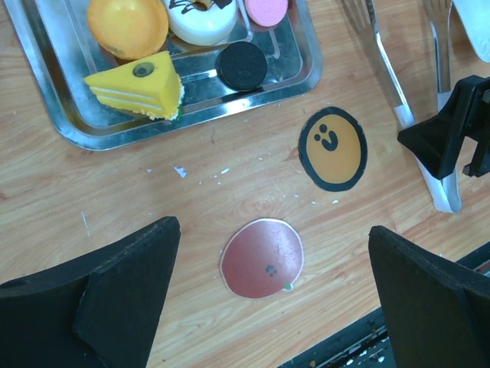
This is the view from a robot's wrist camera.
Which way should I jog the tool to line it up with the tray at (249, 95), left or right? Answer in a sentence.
Aligning the TCP with the tray at (249, 95) requires a shift to the left.
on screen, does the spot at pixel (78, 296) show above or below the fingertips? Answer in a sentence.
The spot at pixel (78, 296) appears below the fingertips in the picture.
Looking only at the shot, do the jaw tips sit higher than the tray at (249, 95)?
No.
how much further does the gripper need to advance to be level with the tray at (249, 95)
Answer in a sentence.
Along where the gripper points, the separation between its tips and the tray at (249, 95) is 19.8 cm.
